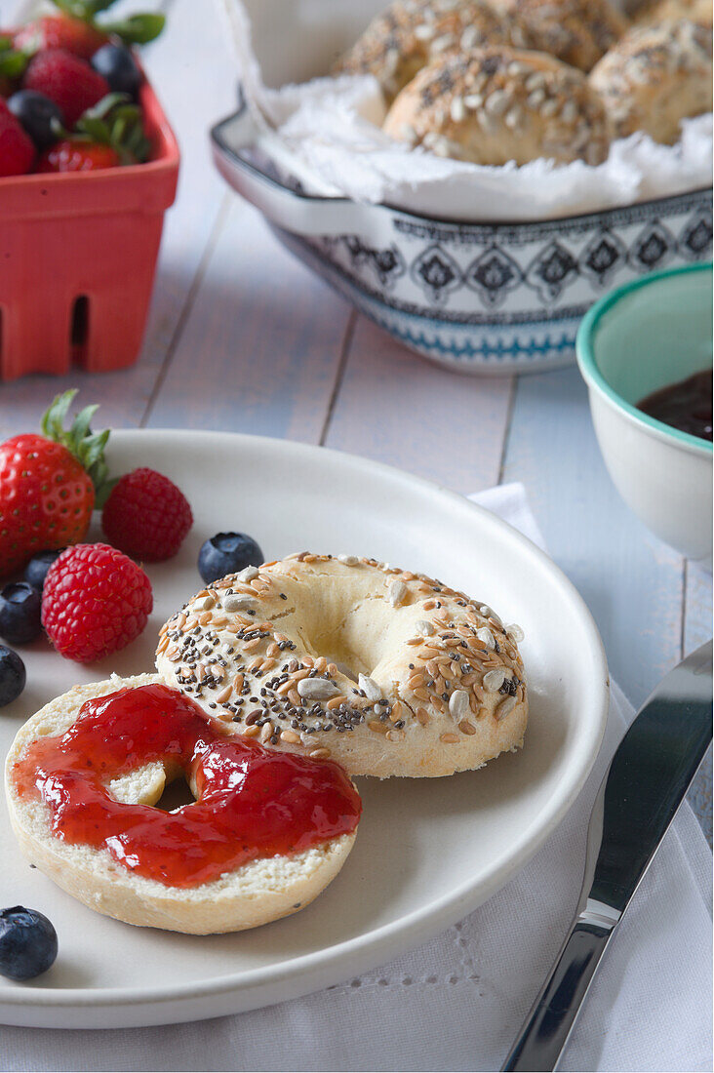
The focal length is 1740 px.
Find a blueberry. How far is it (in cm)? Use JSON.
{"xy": [227, 555], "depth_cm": 44.3}
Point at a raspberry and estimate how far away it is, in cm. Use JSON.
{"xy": [95, 602], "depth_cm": 41.7}
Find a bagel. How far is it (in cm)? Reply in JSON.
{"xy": [350, 665], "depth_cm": 41.4}
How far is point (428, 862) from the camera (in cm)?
37.3
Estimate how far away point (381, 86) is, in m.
0.576
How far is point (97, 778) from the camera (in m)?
0.377
